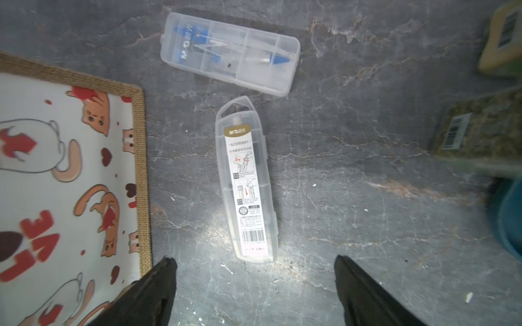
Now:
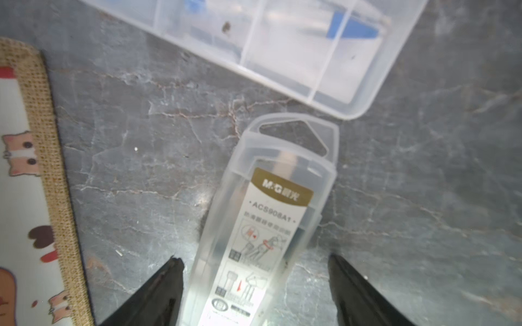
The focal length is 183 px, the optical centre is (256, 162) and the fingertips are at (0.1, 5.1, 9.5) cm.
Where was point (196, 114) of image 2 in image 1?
[217, 107]
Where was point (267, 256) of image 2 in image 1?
[249, 166]
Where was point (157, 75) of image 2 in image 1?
[198, 92]
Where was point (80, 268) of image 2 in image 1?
[148, 213]
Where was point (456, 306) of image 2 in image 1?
[367, 193]
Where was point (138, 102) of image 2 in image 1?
[188, 106]
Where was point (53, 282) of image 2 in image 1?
[132, 222]
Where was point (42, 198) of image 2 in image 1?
[133, 166]
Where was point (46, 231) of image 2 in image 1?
[133, 187]
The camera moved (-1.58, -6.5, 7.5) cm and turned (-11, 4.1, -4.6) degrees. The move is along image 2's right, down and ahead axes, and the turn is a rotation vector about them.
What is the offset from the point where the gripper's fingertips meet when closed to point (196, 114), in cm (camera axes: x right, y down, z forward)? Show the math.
Same point in image 1: (217, 107)
Lens distortion: small, but non-square pixels can throw off triangulation
Depth by eye ≈ 8.9 cm
Right of the camera = (x − centre x) × depth ÷ focal length = (196 − 256) × 8.9 ÷ 183 = -2.9 cm
Down from the camera = (y − centre y) × depth ÷ focal length = (114 − 162) × 8.9 ÷ 183 = -2.3 cm
From the fingertips = (right, down, depth) − fingertips = (-2.9, -2.3, 8.9) − (0.1, 5.1, 9.5) = (-3.0, -7.4, -0.6) cm
Between the fingers? no
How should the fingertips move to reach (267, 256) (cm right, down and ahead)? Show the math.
Same point in image 1: (249, 166)
Lens distortion: small
With the camera's turn undone = (249, 166) rotated by (11, -4.1, 4.6) degrees = (237, 129)
Parallax in y = 129 − 256 = -127 px
Pixels from centre = 129 − 162 = -33 px
Depth = (focal length × move down − pixels from centre × move ahead) ÷ parallax = (183 × (-6.5) − (-33) × 7.5) ÷ (-127) = (-1189.5 − (-247.5)) ÷ (-127) = -942 ÷ (-127) = 7.4 cm
Right of the camera ≈ 0.5 cm
Down from the camera ≈ 3.6 cm
From the fingertips = (right, down, depth) − fingertips = (0.5, 3.6, 7.4) − (0.1, 5.1, 9.5) = (0.4, -1.5, -2.1) cm
Between the fingers? no
